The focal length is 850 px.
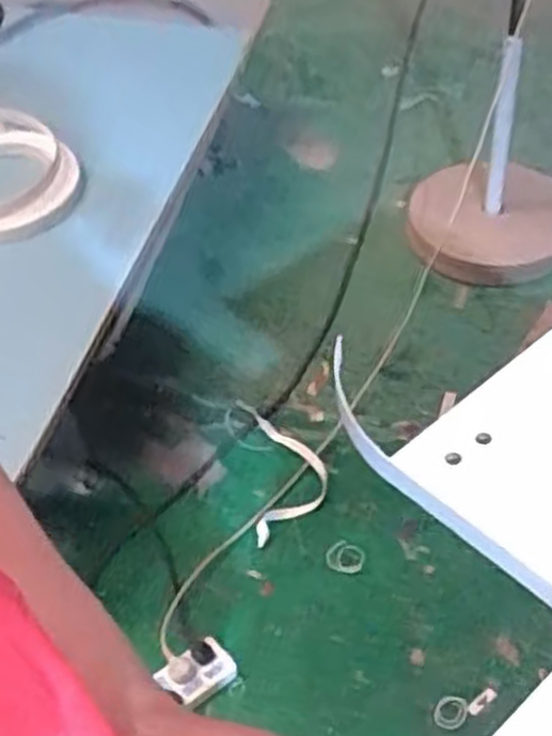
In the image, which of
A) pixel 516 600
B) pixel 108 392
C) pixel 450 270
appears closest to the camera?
pixel 516 600

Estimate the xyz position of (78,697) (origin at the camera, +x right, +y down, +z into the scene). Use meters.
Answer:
(-0.049, 0.081, 0.206)

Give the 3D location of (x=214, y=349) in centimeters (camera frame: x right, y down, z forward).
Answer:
(-12.1, -2.8, 180.0)

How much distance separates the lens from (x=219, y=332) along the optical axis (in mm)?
1835

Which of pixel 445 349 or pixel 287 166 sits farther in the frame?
pixel 287 166

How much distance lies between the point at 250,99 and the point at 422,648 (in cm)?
151.0

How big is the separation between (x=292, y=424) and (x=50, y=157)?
0.61 metres

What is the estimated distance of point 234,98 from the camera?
7.597 feet

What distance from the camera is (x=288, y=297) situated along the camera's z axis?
1921 millimetres

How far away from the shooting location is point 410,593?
140.5 cm

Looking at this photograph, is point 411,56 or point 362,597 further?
point 411,56

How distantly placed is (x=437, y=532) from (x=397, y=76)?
1.44 meters

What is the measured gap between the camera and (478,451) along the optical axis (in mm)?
553

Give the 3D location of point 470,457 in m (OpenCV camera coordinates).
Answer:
(0.128, 0.059, 0.550)

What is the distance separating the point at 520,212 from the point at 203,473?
36.73 inches

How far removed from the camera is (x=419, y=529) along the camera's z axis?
1.47 meters

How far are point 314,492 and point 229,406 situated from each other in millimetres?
251

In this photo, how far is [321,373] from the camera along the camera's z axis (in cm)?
176.0

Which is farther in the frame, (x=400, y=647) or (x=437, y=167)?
(x=437, y=167)

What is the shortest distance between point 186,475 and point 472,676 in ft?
2.14

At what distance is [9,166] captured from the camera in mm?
1649

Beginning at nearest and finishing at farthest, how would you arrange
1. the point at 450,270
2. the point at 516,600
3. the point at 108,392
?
1. the point at 516,600
2. the point at 108,392
3. the point at 450,270

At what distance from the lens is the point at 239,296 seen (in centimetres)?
192.4
